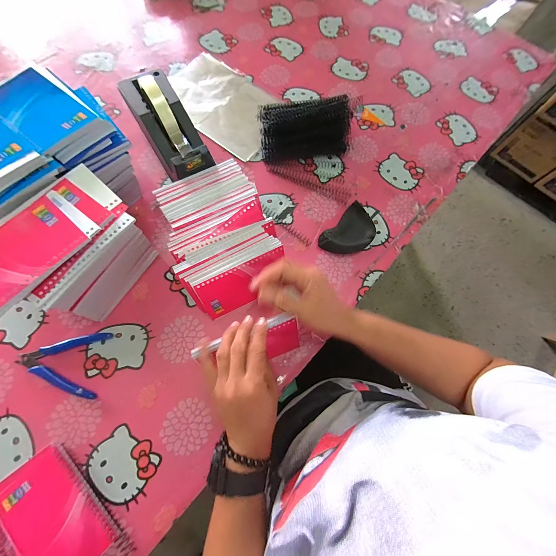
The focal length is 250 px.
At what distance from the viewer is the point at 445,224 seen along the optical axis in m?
1.403

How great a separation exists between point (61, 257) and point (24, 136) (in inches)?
6.39

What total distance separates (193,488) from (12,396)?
272mm

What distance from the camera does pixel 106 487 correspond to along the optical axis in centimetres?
30.6

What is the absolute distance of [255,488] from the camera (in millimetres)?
253

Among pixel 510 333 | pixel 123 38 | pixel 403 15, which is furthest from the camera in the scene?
pixel 510 333

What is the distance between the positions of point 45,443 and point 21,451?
0.089 ft

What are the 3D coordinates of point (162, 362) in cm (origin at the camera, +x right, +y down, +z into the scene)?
(-16.5, 12.1, 35.3)

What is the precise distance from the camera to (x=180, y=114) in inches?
15.24

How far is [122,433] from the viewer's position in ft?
1.065

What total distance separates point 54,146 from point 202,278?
234mm

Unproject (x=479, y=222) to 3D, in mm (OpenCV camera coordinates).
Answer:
(1172, -323, 1436)

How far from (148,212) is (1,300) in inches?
9.18

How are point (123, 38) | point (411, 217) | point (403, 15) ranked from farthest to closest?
point (403, 15), point (123, 38), point (411, 217)

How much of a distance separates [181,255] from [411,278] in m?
1.277

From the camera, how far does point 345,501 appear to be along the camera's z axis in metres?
0.192

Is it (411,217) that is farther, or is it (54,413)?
(411,217)

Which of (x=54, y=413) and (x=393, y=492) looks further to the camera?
(x=54, y=413)

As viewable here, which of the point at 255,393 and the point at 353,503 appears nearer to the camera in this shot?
the point at 353,503

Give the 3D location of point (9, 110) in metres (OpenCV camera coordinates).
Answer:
(-0.329, -0.205, 0.303)

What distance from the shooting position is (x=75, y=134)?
1.007ft

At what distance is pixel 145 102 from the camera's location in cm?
38.0

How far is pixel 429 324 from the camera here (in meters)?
1.246
